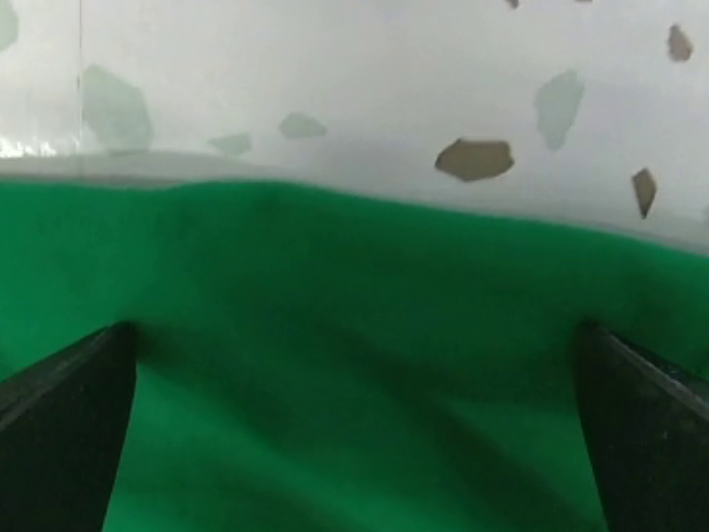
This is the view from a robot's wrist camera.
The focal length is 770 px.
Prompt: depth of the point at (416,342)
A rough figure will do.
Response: approximately 16 cm

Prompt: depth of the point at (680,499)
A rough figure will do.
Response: approximately 10 cm

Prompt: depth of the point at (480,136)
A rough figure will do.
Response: approximately 14 cm

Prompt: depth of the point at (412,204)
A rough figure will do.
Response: approximately 15 cm

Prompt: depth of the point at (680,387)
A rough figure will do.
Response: approximately 11 cm

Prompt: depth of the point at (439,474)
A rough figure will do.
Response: approximately 16 cm

